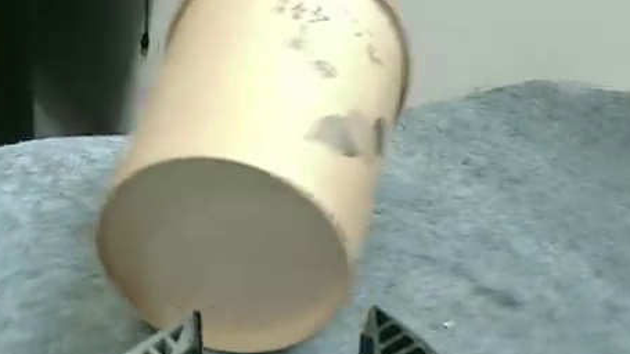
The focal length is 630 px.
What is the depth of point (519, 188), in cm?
22.0
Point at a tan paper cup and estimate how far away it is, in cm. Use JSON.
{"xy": [237, 212], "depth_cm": 11.2}
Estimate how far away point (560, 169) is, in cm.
23.6
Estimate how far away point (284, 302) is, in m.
0.12
